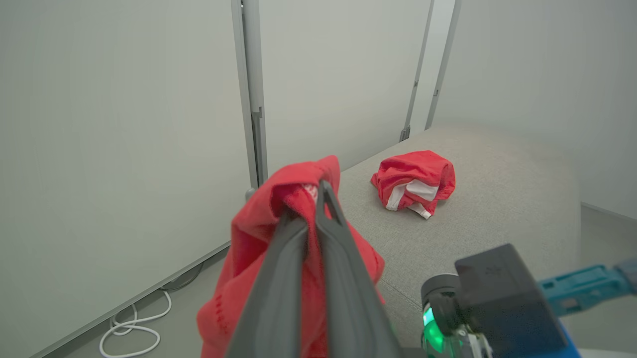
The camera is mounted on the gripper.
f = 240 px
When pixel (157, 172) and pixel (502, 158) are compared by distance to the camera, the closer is pixel (157, 172).
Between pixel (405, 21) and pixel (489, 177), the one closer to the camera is pixel (489, 177).
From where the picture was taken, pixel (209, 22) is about 54 centimeters away.
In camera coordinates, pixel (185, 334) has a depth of 62 centimeters.
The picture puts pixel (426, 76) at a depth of 137 centimeters.
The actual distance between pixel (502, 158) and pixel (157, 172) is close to 99 centimeters.
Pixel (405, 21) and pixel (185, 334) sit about 143 centimeters from each other.
